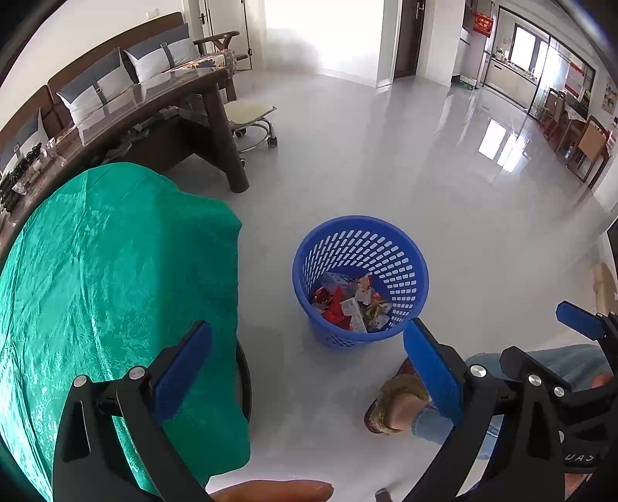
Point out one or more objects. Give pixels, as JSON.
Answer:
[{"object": "green cloth", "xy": [97, 270]}]

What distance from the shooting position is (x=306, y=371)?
0.550 metres

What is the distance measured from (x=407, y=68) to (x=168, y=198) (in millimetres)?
3064

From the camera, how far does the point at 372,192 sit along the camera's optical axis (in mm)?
884

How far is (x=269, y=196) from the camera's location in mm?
862

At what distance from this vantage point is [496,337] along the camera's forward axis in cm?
56.6

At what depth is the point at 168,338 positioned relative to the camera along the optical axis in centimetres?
15.1

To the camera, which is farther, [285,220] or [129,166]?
[285,220]

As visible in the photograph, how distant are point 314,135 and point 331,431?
1.246 m

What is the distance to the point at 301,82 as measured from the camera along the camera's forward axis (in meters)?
1.695

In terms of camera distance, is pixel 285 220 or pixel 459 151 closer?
pixel 285 220

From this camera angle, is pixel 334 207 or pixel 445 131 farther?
pixel 445 131

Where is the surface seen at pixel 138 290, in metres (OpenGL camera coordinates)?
(-0.145, -0.028, -0.162)

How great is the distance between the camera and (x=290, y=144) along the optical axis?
1.063m

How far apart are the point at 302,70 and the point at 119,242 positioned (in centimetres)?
262.0

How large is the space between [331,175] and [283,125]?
1.771ft

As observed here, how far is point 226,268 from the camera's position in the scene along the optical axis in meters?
0.285

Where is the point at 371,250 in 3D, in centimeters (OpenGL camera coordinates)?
(14.6, 1.7, -54.1)
